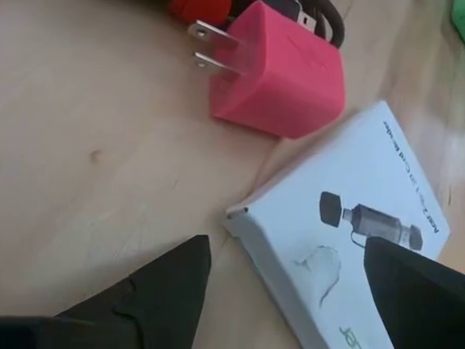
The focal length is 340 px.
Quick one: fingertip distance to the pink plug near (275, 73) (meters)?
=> 0.054 meters
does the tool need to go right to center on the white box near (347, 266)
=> yes
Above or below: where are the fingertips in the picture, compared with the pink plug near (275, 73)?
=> below
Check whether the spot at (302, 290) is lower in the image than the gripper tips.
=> yes
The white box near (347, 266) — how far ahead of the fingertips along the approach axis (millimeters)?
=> 8 millimeters
